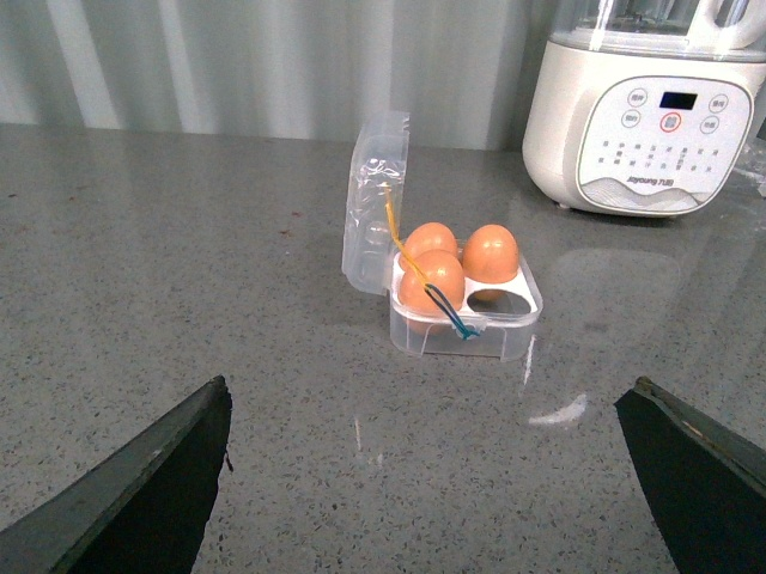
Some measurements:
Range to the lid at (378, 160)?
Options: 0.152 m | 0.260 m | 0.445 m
0.260 m
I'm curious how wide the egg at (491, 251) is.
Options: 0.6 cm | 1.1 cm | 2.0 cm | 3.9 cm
3.9 cm
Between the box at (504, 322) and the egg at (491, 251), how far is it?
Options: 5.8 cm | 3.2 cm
5.8 cm
